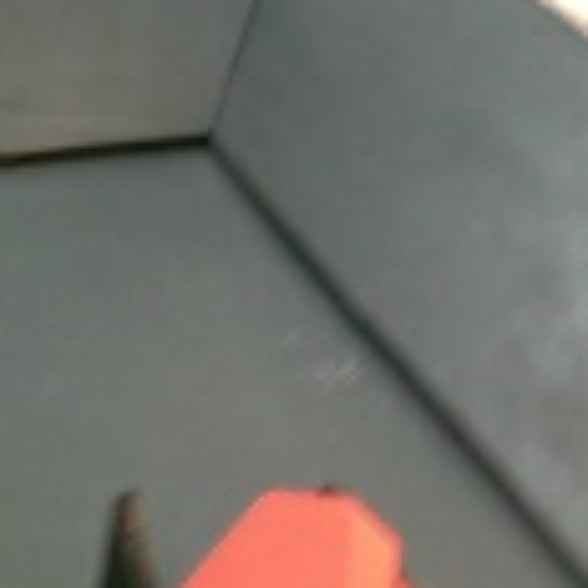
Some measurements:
Operator: What's the spatial distance between pixel (357, 17) and pixel (159, 53) in inches? Reply in plain English.
Robot: approx 5.3 in
Operator: Note to self: check how much farther pixel (114, 301) is from the camera than pixel (88, 494). (in inches) Reply in plain English.
Robot: Just about 3.3 in.
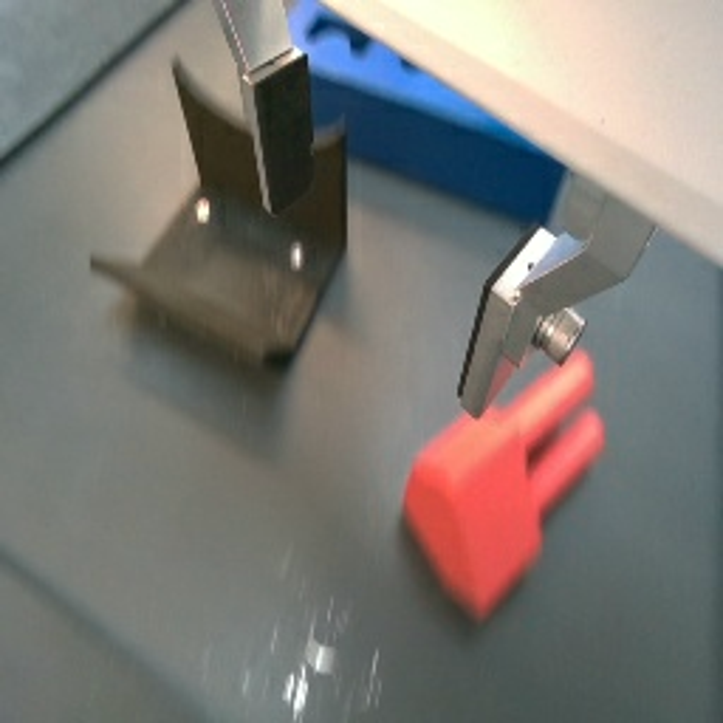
Operator: What's the spatial distance between pixel (97, 136) and pixel (492, 176) in inches? Reply in plain English.
Robot: approx 12.6 in
Operator: Note to self: check how much farther pixel (97, 136) is from the camera than pixel (46, 662). (in inches) Reply in plain English.
Robot: Just about 7.1 in.
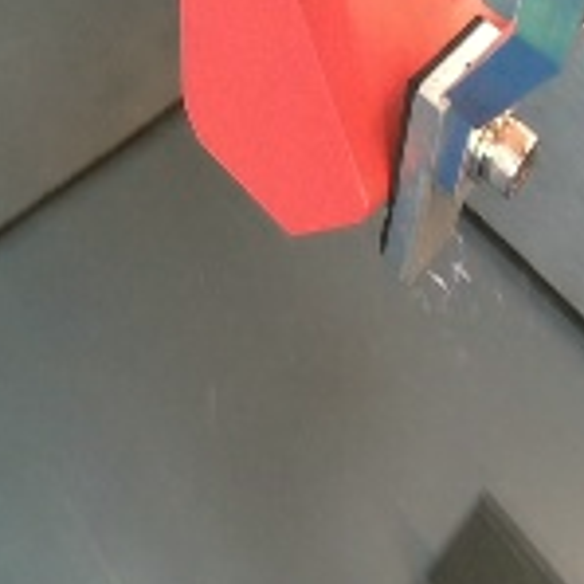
Operator: What's the spatial distance between pixel (503, 115) and pixel (538, 237) in inches? Reply in plain English.
Robot: approx 10.1 in
Operator: Note to self: check how much farther pixel (84, 323) is from the camera than pixel (421, 13). (in inches) Reply in plain English.
Robot: Just about 7.2 in.
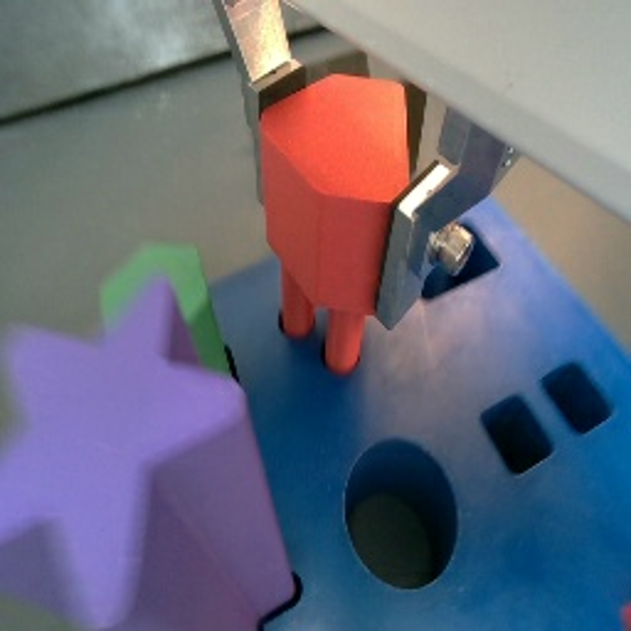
Operator: What's the spatial distance between pixel (269, 292) and pixel (587, 284) in inches? Reply in plain English.
Robot: approx 8.5 in
